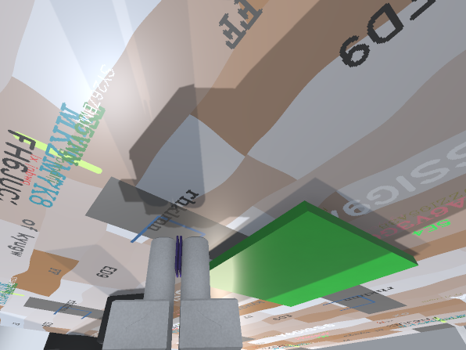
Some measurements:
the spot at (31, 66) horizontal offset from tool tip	Left by 3.9 centimetres.
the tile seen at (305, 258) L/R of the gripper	Right.
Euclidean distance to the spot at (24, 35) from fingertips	10.3 centimetres.
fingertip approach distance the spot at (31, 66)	1.0 centimetres.
